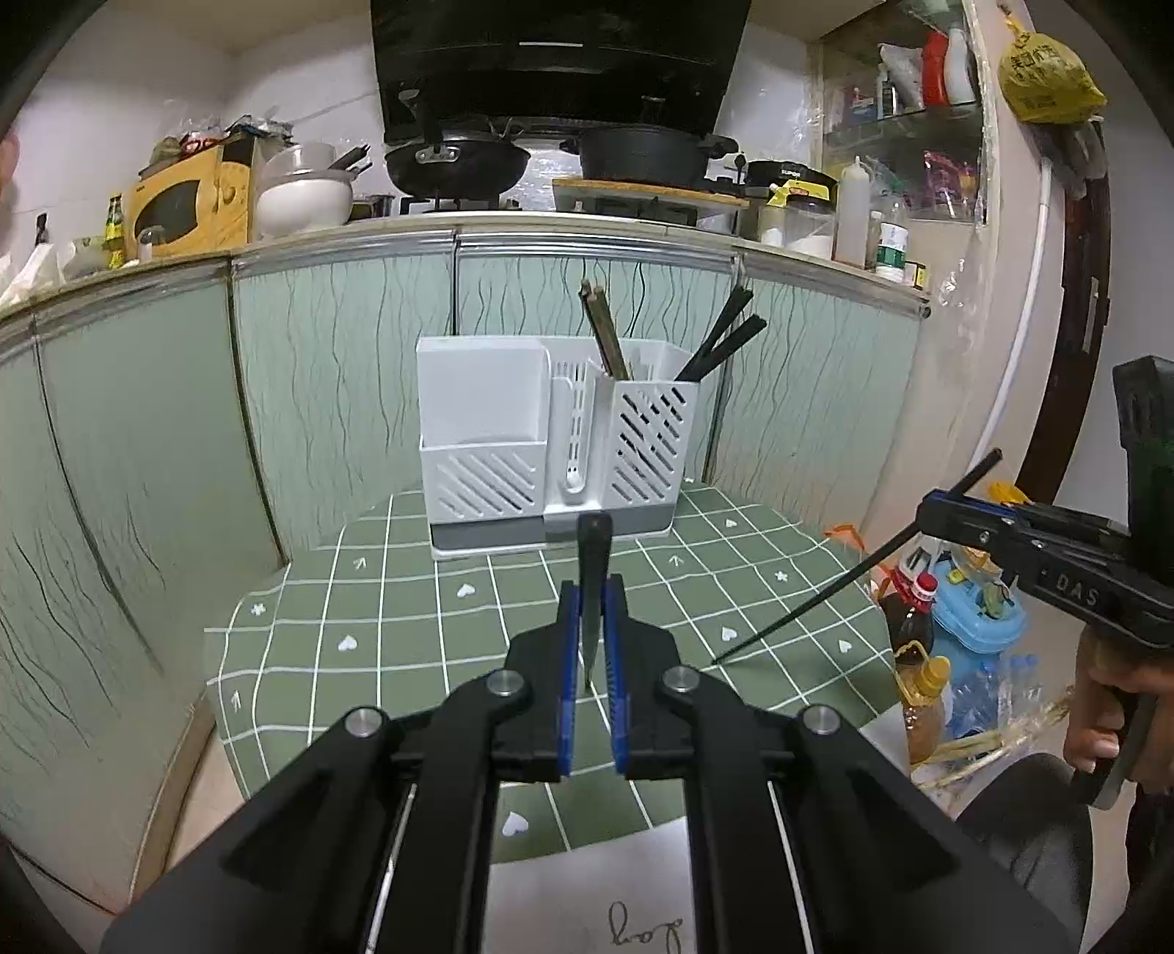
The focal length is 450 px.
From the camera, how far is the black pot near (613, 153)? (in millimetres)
745mm or so.
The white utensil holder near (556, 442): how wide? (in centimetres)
Maybe 23.8cm.
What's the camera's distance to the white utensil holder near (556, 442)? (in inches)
Approximately 14.8in.
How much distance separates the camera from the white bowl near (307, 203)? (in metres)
It's roughly 0.538m from the lens.
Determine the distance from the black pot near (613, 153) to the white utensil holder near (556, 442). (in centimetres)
My estimate is 74.8cm.
